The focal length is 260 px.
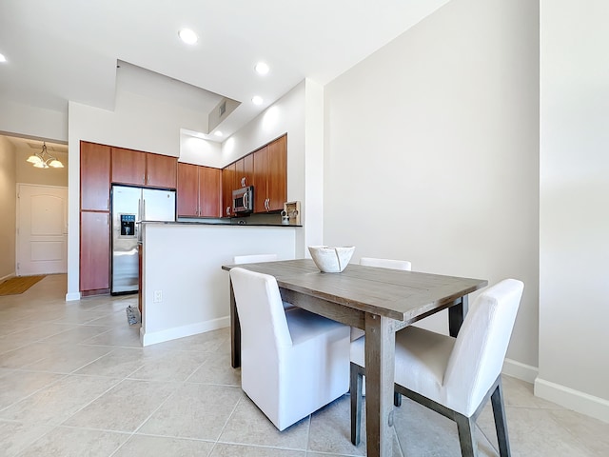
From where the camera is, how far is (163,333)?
7.88ft

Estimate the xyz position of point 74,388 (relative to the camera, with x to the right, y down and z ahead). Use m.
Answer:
(-1.47, 1.02, 1.67)

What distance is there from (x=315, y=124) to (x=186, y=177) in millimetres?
3063

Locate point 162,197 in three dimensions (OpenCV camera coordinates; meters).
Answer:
(-2.49, -0.54, 4.59)

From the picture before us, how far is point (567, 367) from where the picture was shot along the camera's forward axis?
1.51 m

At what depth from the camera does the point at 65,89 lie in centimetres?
348

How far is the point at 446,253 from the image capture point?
216 centimetres

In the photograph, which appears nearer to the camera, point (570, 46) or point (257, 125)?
point (570, 46)

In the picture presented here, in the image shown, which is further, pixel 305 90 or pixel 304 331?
pixel 305 90

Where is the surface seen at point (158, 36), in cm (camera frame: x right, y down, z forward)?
(-140, -184, 251)

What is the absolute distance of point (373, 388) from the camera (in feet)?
3.12

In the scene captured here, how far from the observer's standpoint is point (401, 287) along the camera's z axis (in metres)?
1.21

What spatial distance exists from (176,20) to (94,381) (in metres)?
2.94

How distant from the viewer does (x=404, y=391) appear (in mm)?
1062

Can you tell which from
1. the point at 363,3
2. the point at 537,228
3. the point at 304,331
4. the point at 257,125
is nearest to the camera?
the point at 304,331

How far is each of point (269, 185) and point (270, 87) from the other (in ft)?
4.27

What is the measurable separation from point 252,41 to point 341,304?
2746mm

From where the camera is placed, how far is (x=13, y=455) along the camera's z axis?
46.2 inches

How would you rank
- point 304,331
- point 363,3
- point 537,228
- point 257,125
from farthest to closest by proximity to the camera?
point 257,125 → point 363,3 → point 537,228 → point 304,331

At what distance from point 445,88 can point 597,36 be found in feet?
2.83

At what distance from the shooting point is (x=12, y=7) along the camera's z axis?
2.18 meters

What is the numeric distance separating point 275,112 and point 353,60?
134 cm

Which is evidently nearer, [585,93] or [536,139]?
[585,93]
